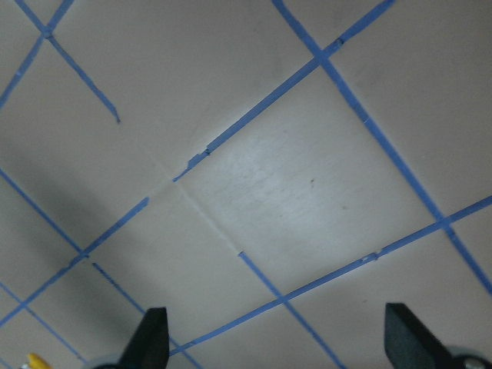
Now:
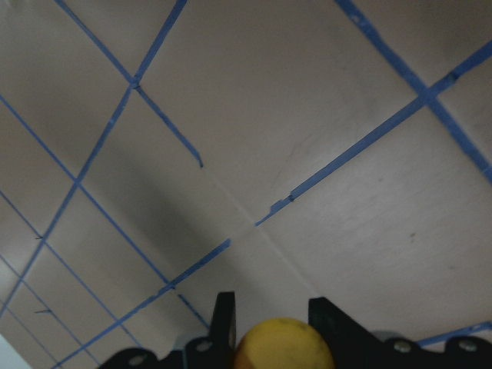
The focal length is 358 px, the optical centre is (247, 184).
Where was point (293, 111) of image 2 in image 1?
[209, 67]
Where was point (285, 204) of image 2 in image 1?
[202, 158]
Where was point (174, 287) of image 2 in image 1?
[87, 255]
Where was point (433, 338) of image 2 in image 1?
[332, 274]
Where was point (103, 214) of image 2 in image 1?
[6, 180]
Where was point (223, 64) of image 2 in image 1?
[143, 19]
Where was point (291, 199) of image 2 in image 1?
[207, 153]
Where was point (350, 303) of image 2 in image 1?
[260, 249]
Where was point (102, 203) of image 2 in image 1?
[5, 168]
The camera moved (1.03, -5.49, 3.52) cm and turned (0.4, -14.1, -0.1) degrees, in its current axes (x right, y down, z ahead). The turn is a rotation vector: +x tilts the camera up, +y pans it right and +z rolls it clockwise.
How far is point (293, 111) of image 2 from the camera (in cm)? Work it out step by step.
Same point in image 1: (209, 67)
Lens distortion: small
Without the rotation = (209, 67) rotated by (-0.4, 14.1, 0.1) degrees = (298, 69)
Shift in y = 69 - 111 = -42 px
Pixels from centre = 69 - 184 = -115 px
Depth = (focal length * move down - pixels from centre * move ahead) / shift = (358 * (-5.49) - (-115) * 3.52) / (-42) = (-1965.42 - (-404.8)) / (-42) = -1560.62 / (-42) = 37.2 cm
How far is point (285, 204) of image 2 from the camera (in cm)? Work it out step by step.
Same point in image 1: (202, 158)
Lens distortion: small
Without the rotation = (202, 158) rotated by (-0.4, 14.1, 0.1) degrees = (291, 161)
Shift in y = 161 - 204 = -43 px
Pixels from centre = 161 - 184 = -23 px
Depth = (focal length * move down - pixels from centre * move ahead) / shift = (358 * (-5.49) - (-23) * 3.52) / (-43) = (-1965.42 - (-80.96)) / (-43) = -1884.46 / (-43) = 43.8 cm
